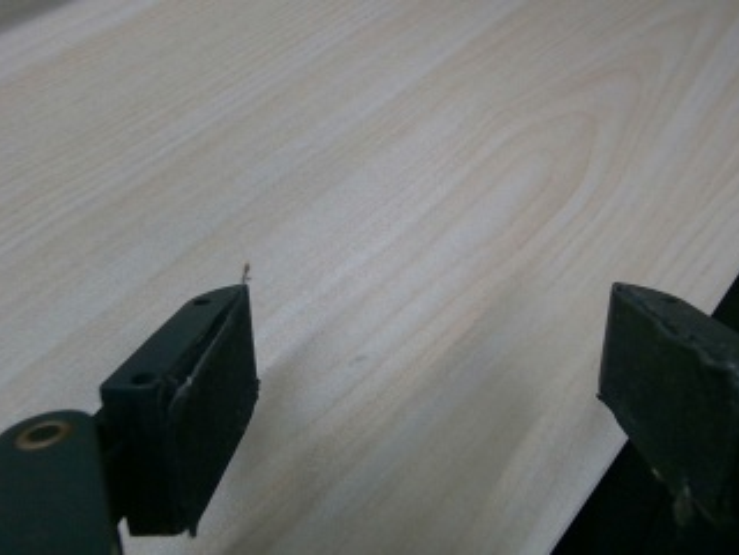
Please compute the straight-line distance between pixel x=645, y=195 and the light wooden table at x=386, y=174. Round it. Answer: around 8 cm
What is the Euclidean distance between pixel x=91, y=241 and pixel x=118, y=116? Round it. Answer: around 4 cm
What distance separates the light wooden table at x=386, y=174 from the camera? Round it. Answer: around 14 cm
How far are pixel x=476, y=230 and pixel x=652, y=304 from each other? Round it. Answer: around 6 cm
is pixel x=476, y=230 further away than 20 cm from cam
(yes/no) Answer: no
